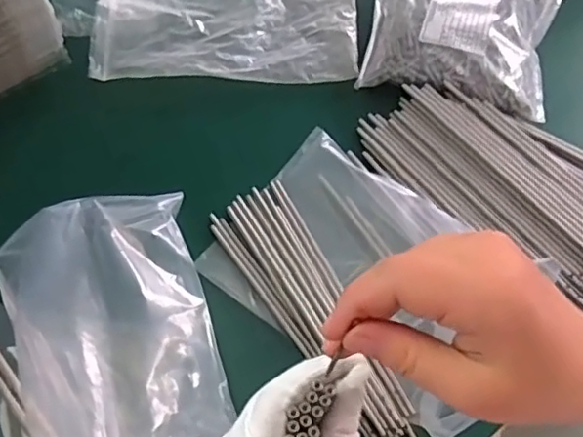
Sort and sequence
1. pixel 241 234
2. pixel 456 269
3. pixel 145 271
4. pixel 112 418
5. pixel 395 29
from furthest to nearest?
pixel 395 29 > pixel 241 234 > pixel 145 271 > pixel 112 418 > pixel 456 269

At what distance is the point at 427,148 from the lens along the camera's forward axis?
0.61 meters

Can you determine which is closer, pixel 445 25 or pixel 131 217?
pixel 131 217

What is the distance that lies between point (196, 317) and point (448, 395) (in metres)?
0.30

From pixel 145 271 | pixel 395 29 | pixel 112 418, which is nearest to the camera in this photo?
pixel 112 418

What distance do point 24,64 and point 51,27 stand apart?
4.8cm

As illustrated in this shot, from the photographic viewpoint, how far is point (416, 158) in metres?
0.61

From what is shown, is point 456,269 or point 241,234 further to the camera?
point 241,234

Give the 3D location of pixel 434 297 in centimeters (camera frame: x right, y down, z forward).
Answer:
(5.3, 2.9, 22.7)

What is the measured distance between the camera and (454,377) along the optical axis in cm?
23.8

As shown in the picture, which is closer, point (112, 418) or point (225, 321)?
point (112, 418)

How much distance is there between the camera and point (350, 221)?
58.7 cm

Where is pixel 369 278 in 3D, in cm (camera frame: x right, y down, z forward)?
(3.1, 2.4, 24.0)

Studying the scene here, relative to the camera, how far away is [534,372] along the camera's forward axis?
0.23 m

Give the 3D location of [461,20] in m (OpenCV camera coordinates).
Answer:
(0.177, -0.206, 0.638)

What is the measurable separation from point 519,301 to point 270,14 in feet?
1.77

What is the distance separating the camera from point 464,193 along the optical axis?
1.939 feet

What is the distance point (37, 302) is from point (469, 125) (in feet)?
1.44

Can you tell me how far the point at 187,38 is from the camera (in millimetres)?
666

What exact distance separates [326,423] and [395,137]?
1.263ft

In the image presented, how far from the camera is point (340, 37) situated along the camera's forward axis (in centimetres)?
67.5

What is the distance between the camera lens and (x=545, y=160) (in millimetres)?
600

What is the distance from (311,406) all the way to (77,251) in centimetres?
32.4
